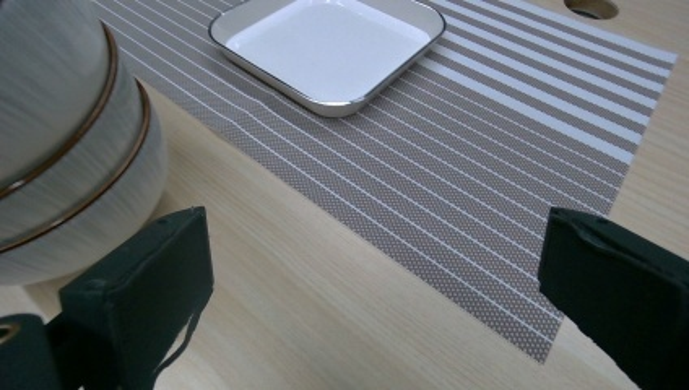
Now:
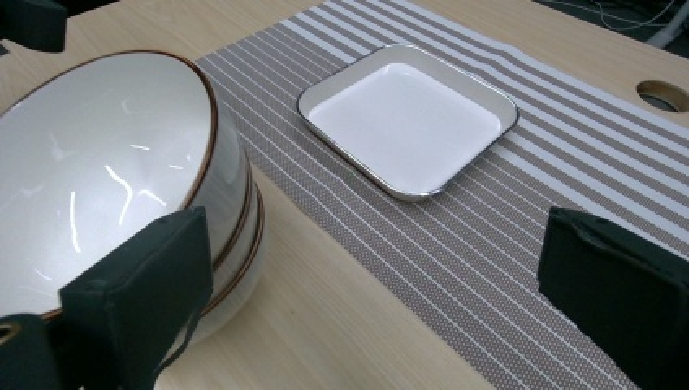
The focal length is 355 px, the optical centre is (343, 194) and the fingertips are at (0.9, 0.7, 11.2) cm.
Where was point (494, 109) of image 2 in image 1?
[422, 25]
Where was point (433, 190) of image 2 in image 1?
[355, 100]
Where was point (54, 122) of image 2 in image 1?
out of view
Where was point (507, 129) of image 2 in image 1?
[433, 40]
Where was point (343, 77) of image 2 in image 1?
[263, 4]
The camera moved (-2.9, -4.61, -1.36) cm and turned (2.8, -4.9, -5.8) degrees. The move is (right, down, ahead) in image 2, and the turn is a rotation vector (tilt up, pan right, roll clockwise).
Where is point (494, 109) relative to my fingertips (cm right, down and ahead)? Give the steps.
In image 1: (422, 25)
Lens distortion: small
Corrected for the turn = (422, 25) rotated by (-2.8, 4.9, 5.8) degrees = (468, 52)
Shift in y = 52 - 109 = -57 px
Pixels from centre = 52 - 194 = -142 px
Depth = (focal length × move down - pixels from centre × move ahead) / shift = (355 × (-4.61) - (-142) × (-1.36)) / (-57) = (-1636.55 - 193.12) / (-57) = -1829.67 / (-57) = 32.1 cm
Right of the camera = (x - centre x) × depth / focal length = (494 - 343) × 32.1 / 355 = 13.7 cm
Down from the camera = (y - centre y) × depth / focal length = (109 - 194) × 32.1 / 355 = -7.7 cm
From the fingertips = (right, down, depth) - fingertips = (13.7, -7.7, 32.1) - (0.9, 0.7, 11.2) = (12.8, -8.4, 20.9) cm
Would closing now pinch that exact spot? no
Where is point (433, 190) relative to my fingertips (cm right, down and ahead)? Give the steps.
In image 1: (355, 100)
Lens distortion: small
Corrected for the turn = (355, 100) rotated by (-2.8, 4.9, 5.8) degrees = (394, 121)
Shift in y = 121 - 190 = -69 px
Pixels from centre = 121 - 194 = -73 px
Depth = (focal length × move down - pixels from centre × move ahead) / shift = (355 × (-4.61) - (-73) × (-1.36)) / (-69) = (-1636.55 - 99.28) / (-69) = -1735.83 / (-69) = 25.2 cm
Right of the camera = (x - centre x) × depth / focal length = (433 - 343) × 25.2 / 355 = 6.4 cm
Down from the camera = (y - centre y) × depth / focal length = (190 - 194) × 25.2 / 355 = -0.3 cm
From the fingertips = (right, down, depth) - fingertips = (6.4, -0.3, 25.2) - (0.9, 0.7, 11.2) = (5.5, -1.0, 14.0) cm
Would closing now pinch that exact spot? no
